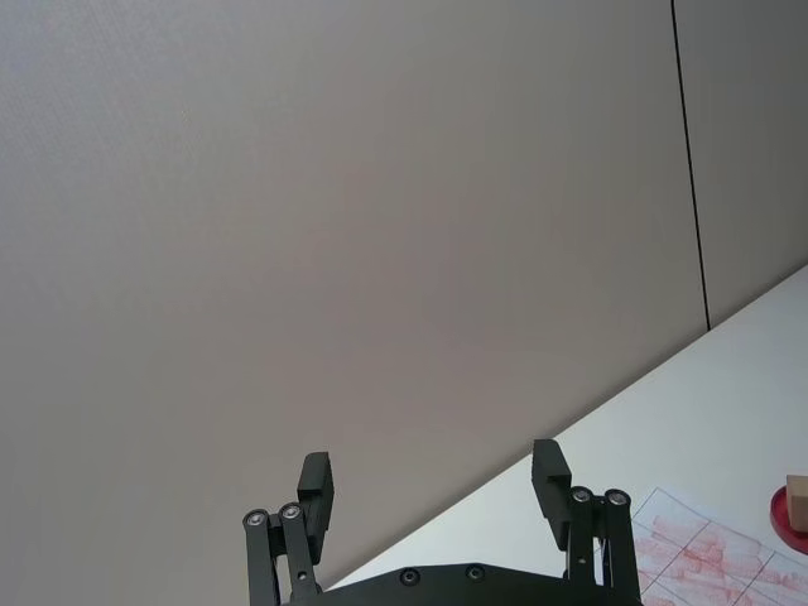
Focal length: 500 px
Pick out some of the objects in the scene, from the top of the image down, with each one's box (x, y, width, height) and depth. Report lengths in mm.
- red round lid: [770, 486, 38, 68], 314 mm
- white paper sheet: [633, 489, 175, 117], 310 mm

